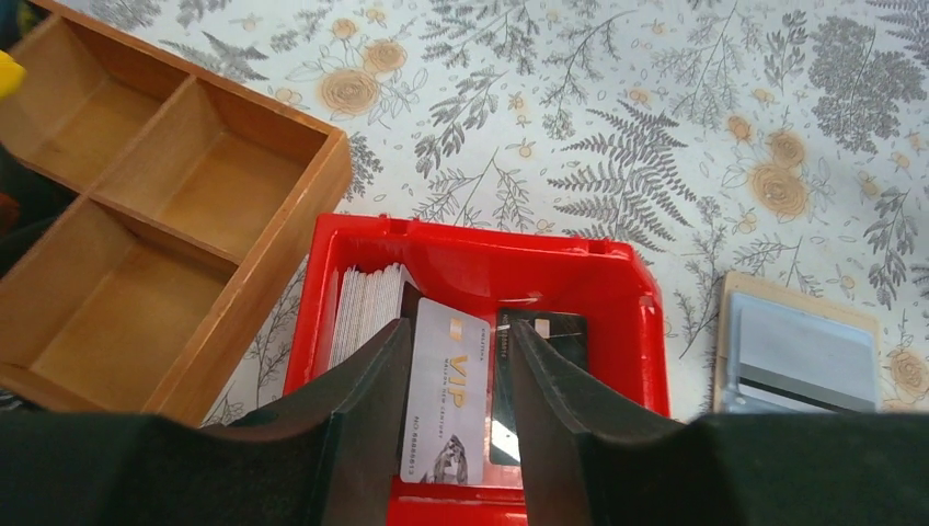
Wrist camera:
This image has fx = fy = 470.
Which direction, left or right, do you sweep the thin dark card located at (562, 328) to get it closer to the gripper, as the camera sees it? Left.
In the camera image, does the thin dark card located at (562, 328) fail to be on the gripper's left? Yes.
